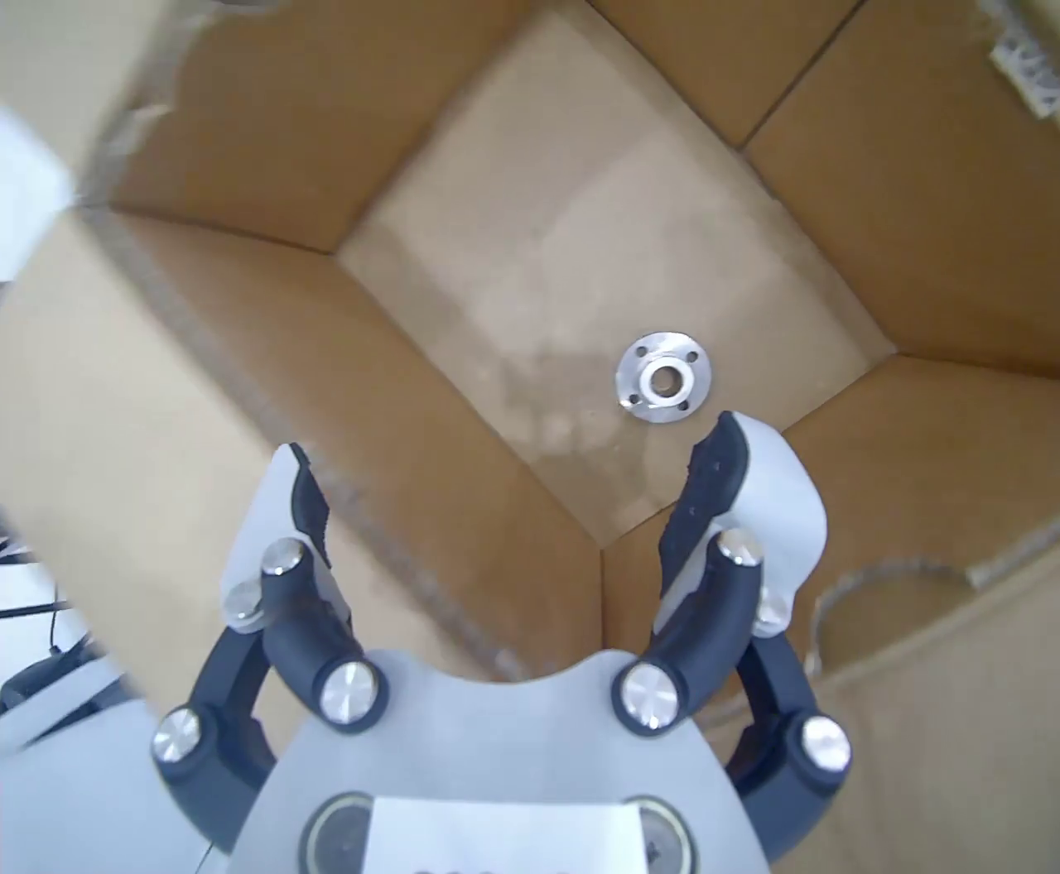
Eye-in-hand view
What's the actual width across the round metal flange at (664, 374)? A rough figure will do. approximately 6 centimetres
Report the depth value at the round metal flange at (664, 374). A rough figure will do. approximately 25 centimetres
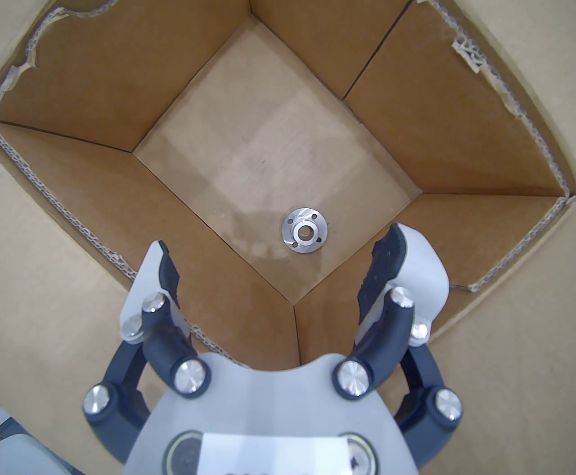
What's the actual width across the round silver metal flange at (304, 228)? A rough figure will do. approximately 6 centimetres
Report the depth value at the round silver metal flange at (304, 228). A rough figure will do. approximately 27 centimetres
